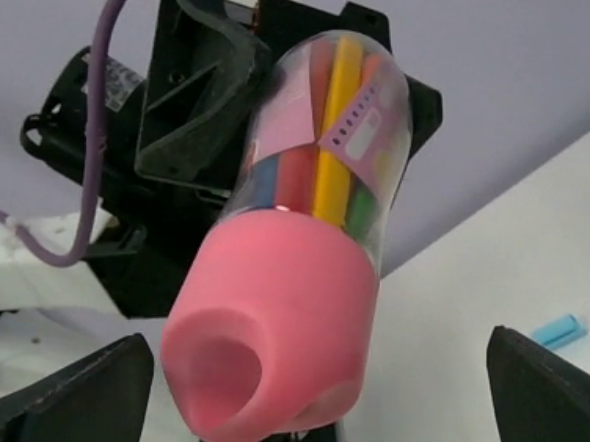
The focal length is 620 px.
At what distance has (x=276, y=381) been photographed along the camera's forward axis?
4.91 inches

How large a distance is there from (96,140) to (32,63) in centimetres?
44.2

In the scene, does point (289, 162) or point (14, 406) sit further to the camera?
point (289, 162)

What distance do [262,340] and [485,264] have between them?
573mm

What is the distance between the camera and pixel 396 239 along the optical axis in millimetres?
784

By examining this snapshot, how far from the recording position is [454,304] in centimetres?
64.6

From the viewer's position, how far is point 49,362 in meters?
0.50

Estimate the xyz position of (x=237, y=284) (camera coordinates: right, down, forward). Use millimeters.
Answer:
(-12, 14, 132)

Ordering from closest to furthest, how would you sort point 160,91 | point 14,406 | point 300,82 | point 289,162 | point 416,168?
1. point 14,406
2. point 289,162
3. point 300,82
4. point 160,91
5. point 416,168

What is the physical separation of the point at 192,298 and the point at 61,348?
0.42m

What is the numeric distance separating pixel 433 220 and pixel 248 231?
660 millimetres

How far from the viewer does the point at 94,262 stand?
14.91 inches

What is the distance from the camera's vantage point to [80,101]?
1.061ft

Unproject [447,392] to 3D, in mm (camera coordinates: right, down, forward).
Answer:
(142, 160, 558)

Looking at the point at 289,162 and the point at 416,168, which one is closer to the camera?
the point at 289,162

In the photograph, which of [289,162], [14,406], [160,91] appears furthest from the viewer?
[160,91]

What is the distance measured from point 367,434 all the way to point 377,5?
1.451 ft

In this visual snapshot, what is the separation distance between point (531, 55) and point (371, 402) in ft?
1.38

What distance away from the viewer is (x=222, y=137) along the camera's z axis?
20.8cm

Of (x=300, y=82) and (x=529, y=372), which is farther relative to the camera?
(x=300, y=82)

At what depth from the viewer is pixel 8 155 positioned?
0.74 metres

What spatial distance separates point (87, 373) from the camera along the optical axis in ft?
0.38

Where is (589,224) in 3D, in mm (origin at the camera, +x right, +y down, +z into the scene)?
(289, 4, 590)
